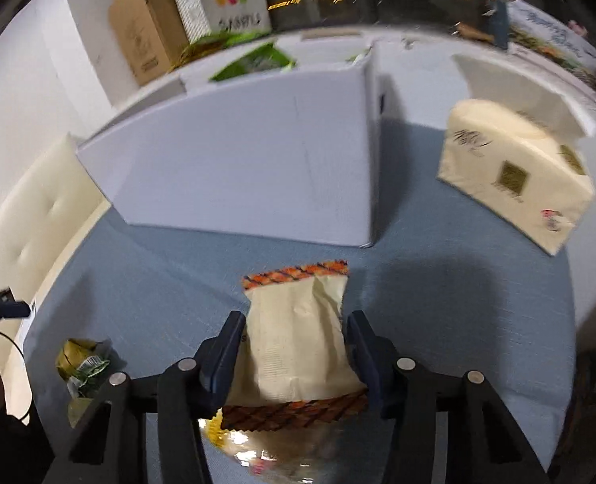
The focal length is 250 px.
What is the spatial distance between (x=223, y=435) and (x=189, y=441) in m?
0.064

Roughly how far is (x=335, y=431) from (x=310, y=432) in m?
0.021

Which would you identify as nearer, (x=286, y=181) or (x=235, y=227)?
(x=286, y=181)

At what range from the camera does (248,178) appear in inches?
5.65

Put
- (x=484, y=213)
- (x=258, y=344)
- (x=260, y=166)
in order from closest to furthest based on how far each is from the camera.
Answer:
(x=258, y=344) < (x=260, y=166) < (x=484, y=213)

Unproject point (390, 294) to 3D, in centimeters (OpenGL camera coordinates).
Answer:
(5.7, -3.2, -14.2)

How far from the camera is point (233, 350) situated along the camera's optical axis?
87mm

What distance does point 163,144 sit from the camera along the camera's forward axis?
13.5cm

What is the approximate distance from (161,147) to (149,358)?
0.491 feet

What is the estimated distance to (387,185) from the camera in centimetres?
20.3

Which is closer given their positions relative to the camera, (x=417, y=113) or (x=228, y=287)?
(x=228, y=287)

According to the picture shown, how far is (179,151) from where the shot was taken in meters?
0.138

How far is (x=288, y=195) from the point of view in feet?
0.481

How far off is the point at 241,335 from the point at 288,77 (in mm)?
114

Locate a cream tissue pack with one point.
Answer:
[514,182]

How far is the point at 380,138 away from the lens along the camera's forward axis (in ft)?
0.848

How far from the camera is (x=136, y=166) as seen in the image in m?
0.160

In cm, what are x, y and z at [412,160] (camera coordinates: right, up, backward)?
(11.7, 8.5, -22.2)
